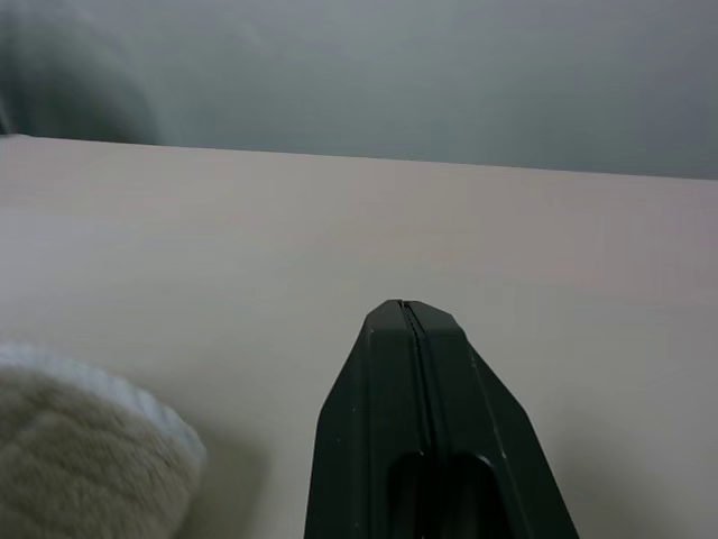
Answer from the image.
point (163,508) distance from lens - 11.0 centimetres
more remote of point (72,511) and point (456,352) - point (72,511)
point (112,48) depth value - 84.1 centimetres
